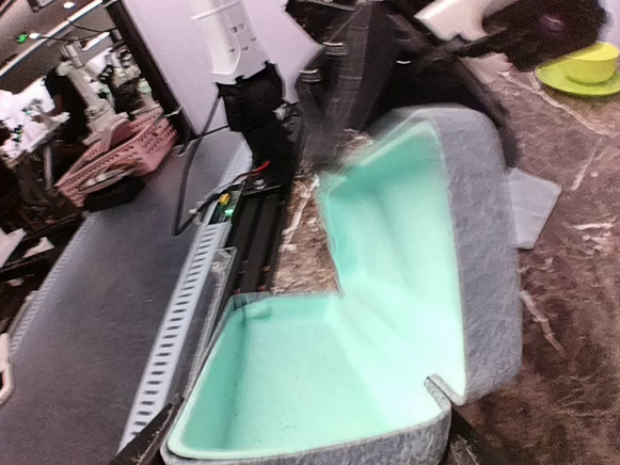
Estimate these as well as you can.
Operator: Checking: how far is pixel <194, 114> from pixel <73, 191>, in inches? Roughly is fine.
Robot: 13 inches.
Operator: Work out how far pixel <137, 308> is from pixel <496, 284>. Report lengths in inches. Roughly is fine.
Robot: 17 inches.
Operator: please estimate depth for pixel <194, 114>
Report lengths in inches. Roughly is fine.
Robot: 29 inches.
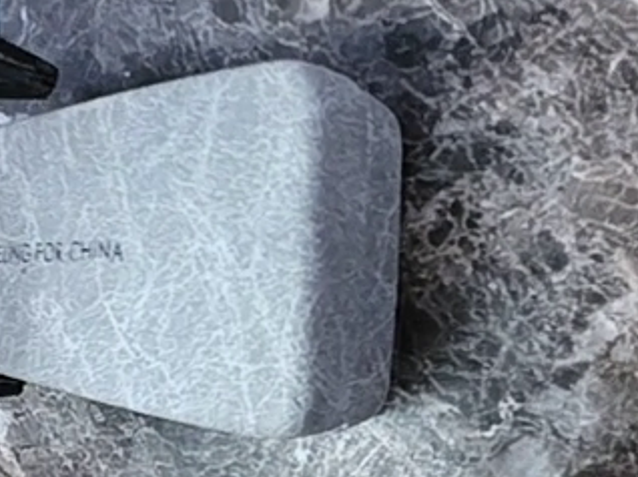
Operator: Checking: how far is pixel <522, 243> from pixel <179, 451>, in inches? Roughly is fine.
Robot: 4 inches.
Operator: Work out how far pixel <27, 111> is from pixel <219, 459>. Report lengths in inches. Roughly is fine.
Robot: 5 inches.
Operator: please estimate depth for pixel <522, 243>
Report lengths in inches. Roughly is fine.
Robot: 5 inches.
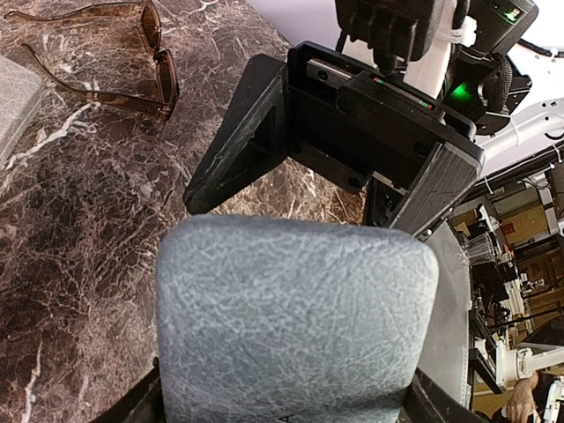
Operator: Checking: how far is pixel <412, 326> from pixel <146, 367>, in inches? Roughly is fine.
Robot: 7 inches.
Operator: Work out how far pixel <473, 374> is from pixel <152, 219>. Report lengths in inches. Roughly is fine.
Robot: 32 inches.
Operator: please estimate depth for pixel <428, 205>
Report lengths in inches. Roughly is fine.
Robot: 4 inches.
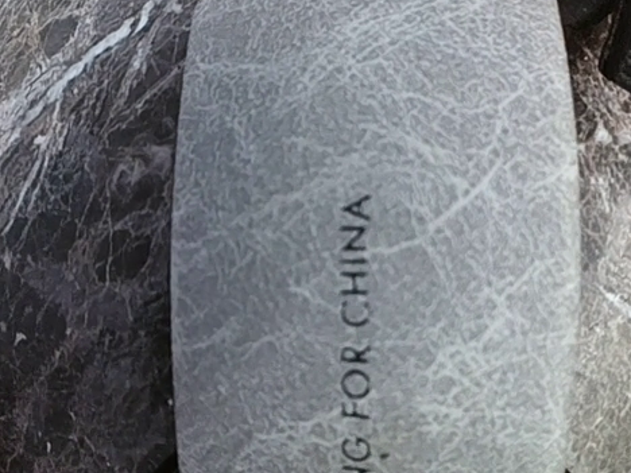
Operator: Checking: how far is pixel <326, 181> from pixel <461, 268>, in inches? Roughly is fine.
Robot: 1 inch.
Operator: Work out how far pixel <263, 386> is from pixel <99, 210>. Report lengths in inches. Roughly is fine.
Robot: 3 inches.
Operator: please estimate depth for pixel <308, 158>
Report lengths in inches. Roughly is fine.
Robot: 3 inches.
